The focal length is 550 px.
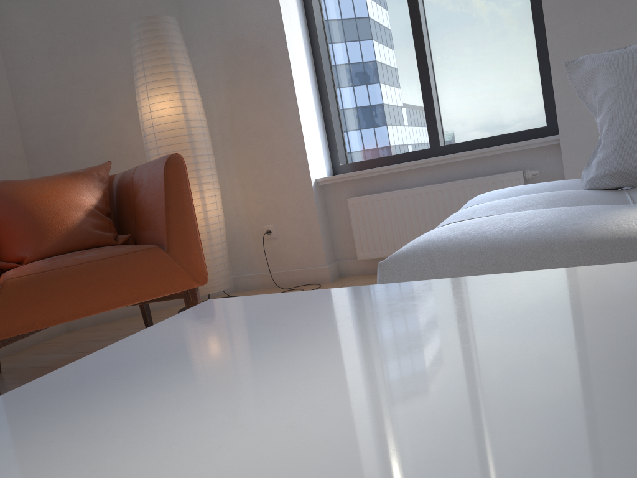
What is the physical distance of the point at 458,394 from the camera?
0.34 metres

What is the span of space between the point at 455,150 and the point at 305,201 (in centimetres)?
90

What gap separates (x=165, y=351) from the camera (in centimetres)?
56

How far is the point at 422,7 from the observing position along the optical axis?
3.14 meters

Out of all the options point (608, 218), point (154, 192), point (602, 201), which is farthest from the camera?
point (154, 192)

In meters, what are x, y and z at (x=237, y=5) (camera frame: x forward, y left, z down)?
(3.13, 0.46, -1.32)

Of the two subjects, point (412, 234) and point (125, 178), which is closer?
point (125, 178)

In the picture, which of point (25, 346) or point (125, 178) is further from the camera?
point (25, 346)

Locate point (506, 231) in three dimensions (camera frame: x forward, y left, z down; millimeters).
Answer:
(1082, -368, -15)

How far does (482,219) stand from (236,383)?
94cm

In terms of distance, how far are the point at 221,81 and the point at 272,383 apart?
10.1 ft

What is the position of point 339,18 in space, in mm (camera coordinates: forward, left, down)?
(3385, -132, -1349)

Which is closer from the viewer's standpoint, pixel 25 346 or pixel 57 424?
pixel 57 424

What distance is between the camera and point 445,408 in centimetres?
32

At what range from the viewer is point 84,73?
311 cm

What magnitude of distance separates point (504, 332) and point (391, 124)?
305 centimetres

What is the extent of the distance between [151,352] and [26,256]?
5.86 feet

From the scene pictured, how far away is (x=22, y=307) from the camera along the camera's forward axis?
6.05 ft

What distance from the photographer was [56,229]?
7.09 feet

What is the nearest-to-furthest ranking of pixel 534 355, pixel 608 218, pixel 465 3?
pixel 534 355, pixel 608 218, pixel 465 3

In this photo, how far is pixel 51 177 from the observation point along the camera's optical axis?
7.65 ft

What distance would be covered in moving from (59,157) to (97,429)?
3.05 m

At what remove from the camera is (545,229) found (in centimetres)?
104
